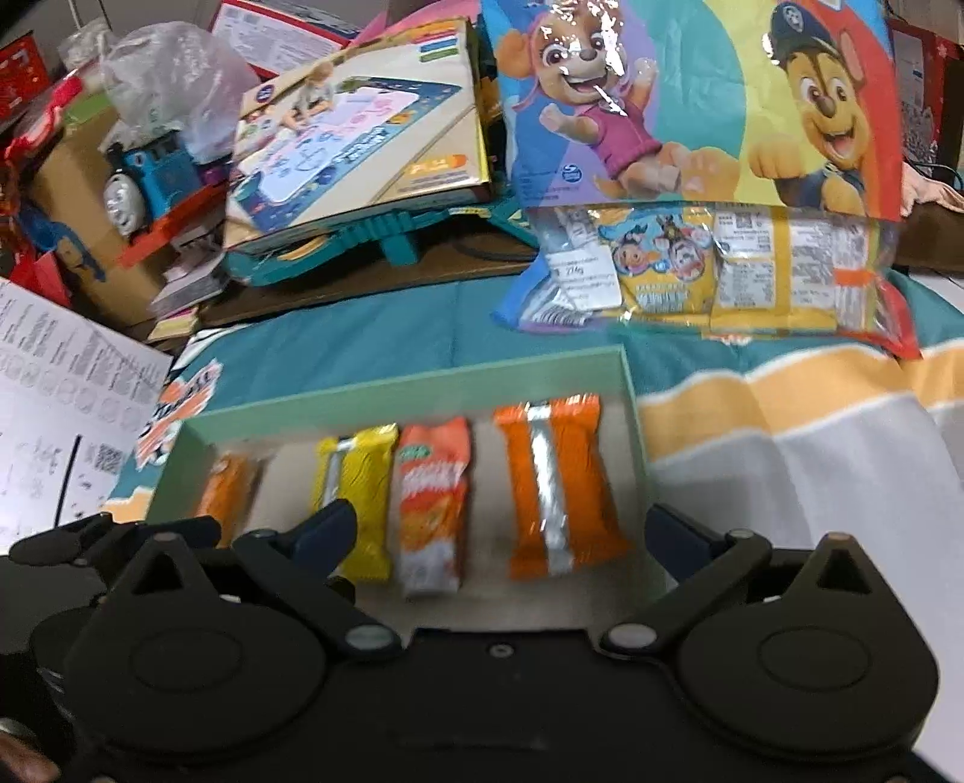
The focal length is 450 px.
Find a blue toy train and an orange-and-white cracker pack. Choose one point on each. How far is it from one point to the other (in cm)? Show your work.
Blue toy train: at (151, 175), depth ≈ 41.3 cm
Orange-and-white cracker pack: at (431, 506), depth ≈ 27.5 cm
Offset across the image ≈ 56.7 cm
Depth offset = 41.3 − 27.5 = 13.8 cm
Straight-line distance = √(offset across the image² + depth offset²) = √(56.7² + 13.8²) = 58.4 cm
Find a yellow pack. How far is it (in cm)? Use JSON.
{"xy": [356, 488], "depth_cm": 28.6}
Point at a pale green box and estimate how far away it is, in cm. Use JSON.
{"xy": [398, 386], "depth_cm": 29.8}
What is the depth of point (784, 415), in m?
0.261
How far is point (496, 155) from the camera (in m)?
0.393
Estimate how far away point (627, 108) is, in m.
0.256
